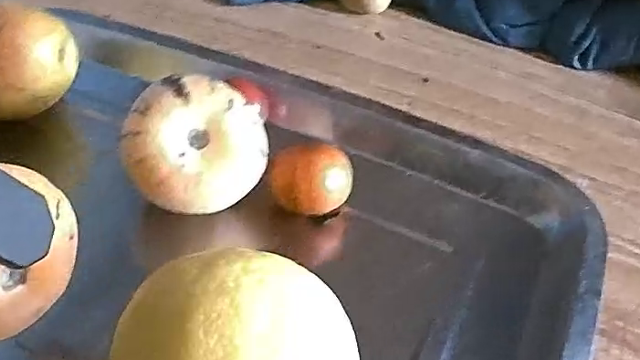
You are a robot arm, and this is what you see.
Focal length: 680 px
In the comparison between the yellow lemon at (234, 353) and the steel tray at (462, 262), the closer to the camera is the yellow lemon.
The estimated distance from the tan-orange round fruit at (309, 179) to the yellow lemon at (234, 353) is 131 mm.
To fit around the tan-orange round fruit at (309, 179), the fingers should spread 30 mm.
